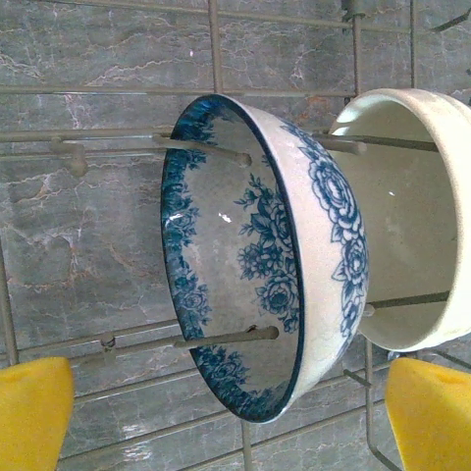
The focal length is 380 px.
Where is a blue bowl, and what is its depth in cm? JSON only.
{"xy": [244, 244], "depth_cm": 18.9}
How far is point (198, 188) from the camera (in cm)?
18.5
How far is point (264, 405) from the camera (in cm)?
13.1
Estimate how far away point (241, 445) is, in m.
0.255
